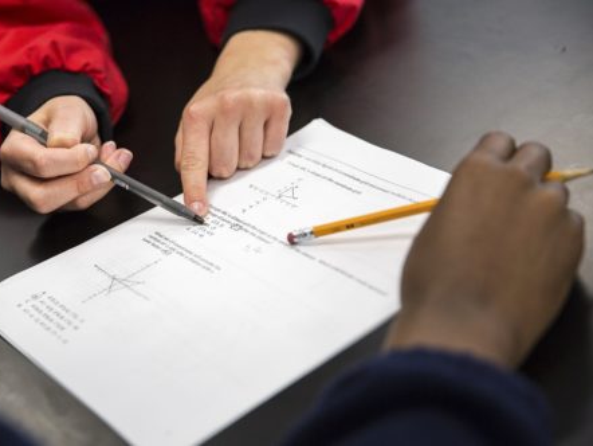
The camera is separated from the black sleeve cuff near (58, 89) by 68 centimeters.
